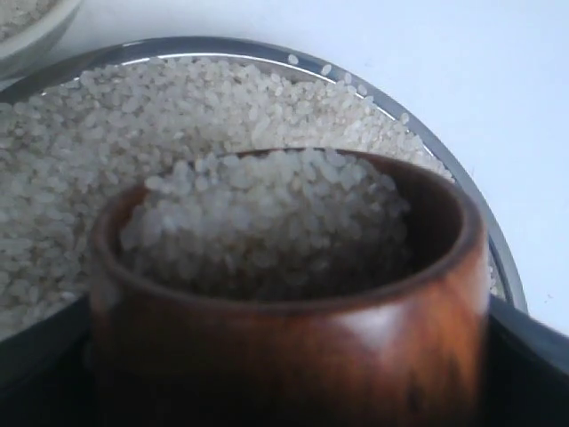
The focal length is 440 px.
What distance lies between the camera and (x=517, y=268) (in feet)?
0.727

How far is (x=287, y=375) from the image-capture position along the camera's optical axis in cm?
6.0

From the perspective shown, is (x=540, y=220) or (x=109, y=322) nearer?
(x=109, y=322)

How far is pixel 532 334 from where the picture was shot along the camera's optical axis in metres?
0.079

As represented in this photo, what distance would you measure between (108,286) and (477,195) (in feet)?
0.612

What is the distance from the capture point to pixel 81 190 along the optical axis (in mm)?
143

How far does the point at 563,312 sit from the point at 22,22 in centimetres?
26.6

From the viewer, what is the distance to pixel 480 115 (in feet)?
0.763

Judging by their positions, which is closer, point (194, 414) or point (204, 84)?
point (194, 414)

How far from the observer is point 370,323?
0.062 metres

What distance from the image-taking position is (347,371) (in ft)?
0.203

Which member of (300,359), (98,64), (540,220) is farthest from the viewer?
(540,220)

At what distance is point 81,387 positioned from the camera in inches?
3.24

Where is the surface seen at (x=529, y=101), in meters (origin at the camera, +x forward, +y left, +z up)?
(0.242, -0.135, 0.052)

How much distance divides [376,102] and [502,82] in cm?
10.0

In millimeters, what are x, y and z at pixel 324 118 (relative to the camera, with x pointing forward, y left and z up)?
(173, -16, 31)

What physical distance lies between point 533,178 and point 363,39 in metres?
0.116
